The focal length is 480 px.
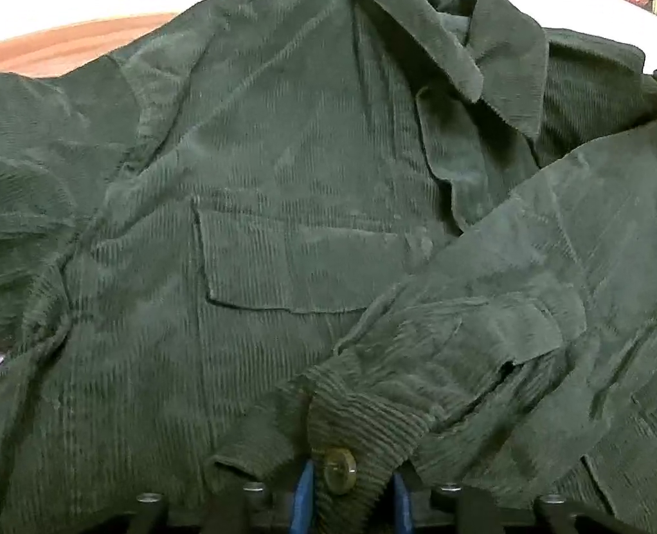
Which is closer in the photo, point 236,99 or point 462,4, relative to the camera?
point 236,99

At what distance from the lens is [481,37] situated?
0.323 meters

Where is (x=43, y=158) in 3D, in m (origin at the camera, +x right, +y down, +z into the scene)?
(-0.141, -0.060, 0.206)

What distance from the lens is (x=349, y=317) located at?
9.24 inches

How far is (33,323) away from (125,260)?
5.4 centimetres

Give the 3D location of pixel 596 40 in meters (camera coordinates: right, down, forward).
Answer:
(0.213, -0.197, 0.320)

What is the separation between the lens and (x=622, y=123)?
320 mm

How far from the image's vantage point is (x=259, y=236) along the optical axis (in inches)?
9.81

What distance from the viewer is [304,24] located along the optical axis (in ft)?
1.048

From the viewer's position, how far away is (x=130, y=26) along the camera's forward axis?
0.318m

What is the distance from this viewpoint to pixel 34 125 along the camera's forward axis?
218mm

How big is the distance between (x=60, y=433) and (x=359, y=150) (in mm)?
248

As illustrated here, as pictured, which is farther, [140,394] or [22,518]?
[140,394]

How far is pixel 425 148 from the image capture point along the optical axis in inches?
12.81

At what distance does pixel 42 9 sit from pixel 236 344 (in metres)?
0.384

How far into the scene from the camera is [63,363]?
0.524ft

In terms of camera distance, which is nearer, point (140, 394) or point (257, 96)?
point (140, 394)

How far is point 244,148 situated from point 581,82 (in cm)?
25.9

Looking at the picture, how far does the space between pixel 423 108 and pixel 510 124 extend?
0.063 meters

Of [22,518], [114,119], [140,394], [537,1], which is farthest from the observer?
[537,1]

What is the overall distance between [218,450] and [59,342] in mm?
75

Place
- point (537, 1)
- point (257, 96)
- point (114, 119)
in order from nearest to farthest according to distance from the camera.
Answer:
point (114, 119) → point (257, 96) → point (537, 1)

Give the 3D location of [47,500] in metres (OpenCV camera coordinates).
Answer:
(-0.096, 0.073, 0.126)
